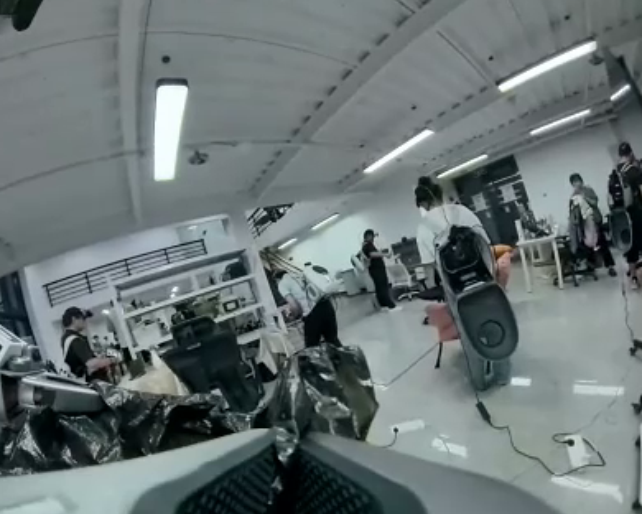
**Question:** Depth to the surface at (186, 186), please.
**Answer:** 3.29m

**Question:** the depth at the surface at (176, 331)?
**Answer:** 1.38m

**Question:** Depth to the surface at (155, 127), please.
**Answer:** 1.57m

**Question:** i need the depth for the surface at (379, 318)
**Answer:** 4.76m

**Question:** I'm trying to tell which is farther from the camera, the surface at (395, 266) or the surface at (180, 214).
**Answer:** the surface at (395, 266)

